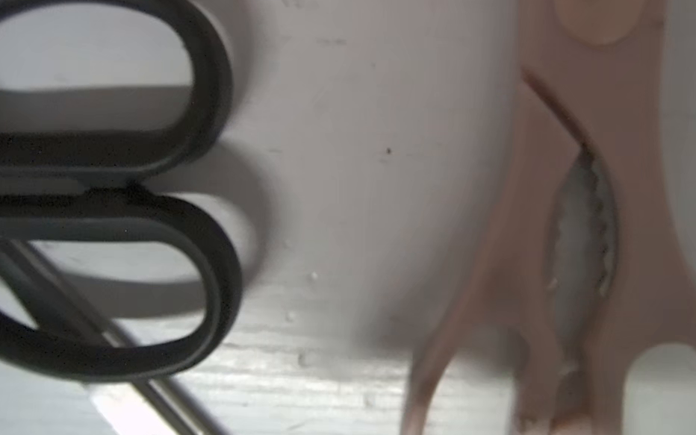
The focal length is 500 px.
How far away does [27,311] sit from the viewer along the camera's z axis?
0.374 feet

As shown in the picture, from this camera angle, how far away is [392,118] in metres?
0.096

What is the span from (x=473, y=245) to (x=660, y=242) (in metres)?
0.039

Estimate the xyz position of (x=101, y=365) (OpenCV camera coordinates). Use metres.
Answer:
(-0.049, 0.028, 0.108)

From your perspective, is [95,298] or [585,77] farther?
[95,298]

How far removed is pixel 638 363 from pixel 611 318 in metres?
0.013

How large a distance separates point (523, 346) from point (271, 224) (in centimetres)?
5.9

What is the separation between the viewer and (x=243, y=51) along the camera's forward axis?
0.311 feet

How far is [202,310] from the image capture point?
11.2 cm

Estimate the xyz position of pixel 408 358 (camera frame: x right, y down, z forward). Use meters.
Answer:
(0.014, 0.029, 0.111)

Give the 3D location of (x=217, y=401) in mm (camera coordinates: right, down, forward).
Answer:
(-29, 38, 118)

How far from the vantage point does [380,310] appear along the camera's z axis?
0.355ft

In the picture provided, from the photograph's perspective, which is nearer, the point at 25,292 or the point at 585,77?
the point at 585,77

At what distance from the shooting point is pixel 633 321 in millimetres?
103

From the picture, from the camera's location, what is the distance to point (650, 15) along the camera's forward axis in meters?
0.084

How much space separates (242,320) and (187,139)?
1.54 inches

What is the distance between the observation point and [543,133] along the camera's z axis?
9.2cm

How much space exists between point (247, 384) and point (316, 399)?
1.6cm

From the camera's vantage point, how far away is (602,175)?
9.5 centimetres

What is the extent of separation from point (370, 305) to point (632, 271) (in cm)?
5.6
